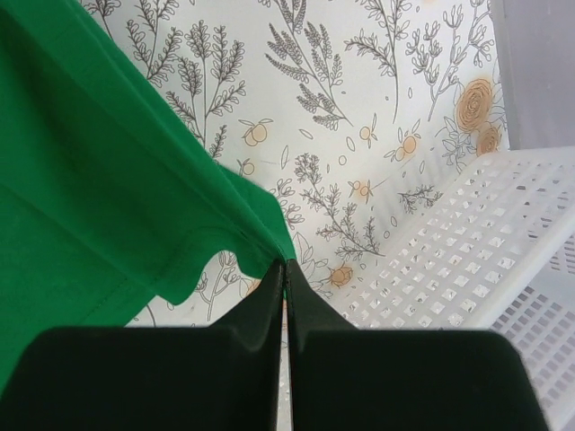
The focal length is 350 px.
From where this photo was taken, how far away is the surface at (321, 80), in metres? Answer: 0.20 m.
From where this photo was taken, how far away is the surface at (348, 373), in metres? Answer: 0.03 m.
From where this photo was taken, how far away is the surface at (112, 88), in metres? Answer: 0.14 m.
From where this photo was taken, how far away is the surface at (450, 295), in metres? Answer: 0.20 m.
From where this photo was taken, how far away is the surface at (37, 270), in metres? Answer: 0.17 m.
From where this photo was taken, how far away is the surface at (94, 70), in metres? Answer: 0.13 m.
